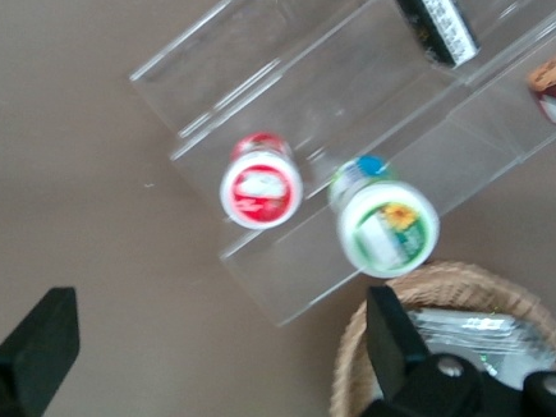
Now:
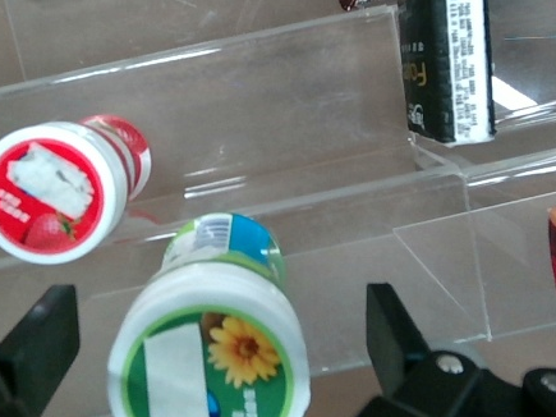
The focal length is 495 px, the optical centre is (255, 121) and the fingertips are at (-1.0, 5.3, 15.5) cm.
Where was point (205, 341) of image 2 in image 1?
[380, 219]
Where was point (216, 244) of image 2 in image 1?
[360, 177]
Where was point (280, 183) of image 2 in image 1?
[367, 127]
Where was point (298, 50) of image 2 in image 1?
[340, 44]
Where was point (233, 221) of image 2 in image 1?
[358, 162]
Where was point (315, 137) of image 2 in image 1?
[374, 90]
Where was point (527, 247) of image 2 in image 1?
[523, 100]
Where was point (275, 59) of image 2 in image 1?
[330, 56]
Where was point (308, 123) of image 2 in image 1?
[367, 84]
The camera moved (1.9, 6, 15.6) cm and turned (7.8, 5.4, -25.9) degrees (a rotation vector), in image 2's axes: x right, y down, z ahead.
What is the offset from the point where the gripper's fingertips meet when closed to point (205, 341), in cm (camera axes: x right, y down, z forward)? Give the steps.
In image 1: (380, 219)
Lens distortion: small
Without the rotation = (380, 219) rotated by (-7.8, -5.4, 25.9) degrees = (265, 324)
Parallax in x = 265 − 205 = 60 px
Pixels from centre = 265 − 255 = 10 px
Depth = (focal length × move right − pixels from centre × move ahead) ÷ parallax = (495 × 1.9 − 10 × 15.6) ÷ 60 = (940.5 − 156) ÷ 60 = 784.5 ÷ 60 = 13.1 cm
Right of the camera = (x − centre x) × depth ÷ focal length = (205 − 255) × 13.1 ÷ 495 = -1.3 cm
Down from the camera = (y − centre y) × depth ÷ focal length = (341 − 121) × 13.1 ÷ 495 = 5.8 cm
From the fingertips = (right, down, depth) − fingertips = (-1.3, 5.8, 13.1) − (-1.0, 5.3, 15.5) = (-0.3, 0.5, -2.4) cm
Would closing now pinch that exact spot? yes
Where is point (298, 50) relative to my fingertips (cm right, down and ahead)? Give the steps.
In image 1: (340, 44)
Lens distortion: small
Without the rotation = (340, 44) rotated by (-7.8, -5.4, 25.9) degrees = (303, 144)
Parallax in y = 144 − 50 = 94 px
Pixels from centre = 144 − 121 = 23 px
Depth = (focal length × move down − pixels from centre × move ahead) ÷ parallax = (495 × 6 − 23 × 15.6) ÷ 94 = (2970 − 358.8) ÷ 94 = 2611.2 ÷ 94 = 27.8 cm
Right of the camera = (x − centre x) × depth ÷ focal length = (298 − 255) × 27.8 ÷ 495 = 2.4 cm
Down from the camera = (y − centre y) × depth ÷ focal length = (50 − 121) × 27.8 ÷ 495 = -4.0 cm
From the fingertips = (right, down, depth) − fingertips = (2.4, -4.0, 27.8) − (-1.0, 5.3, 15.5) = (3.4, -9.3, 12.3) cm
Would closing now pinch that exact spot? no
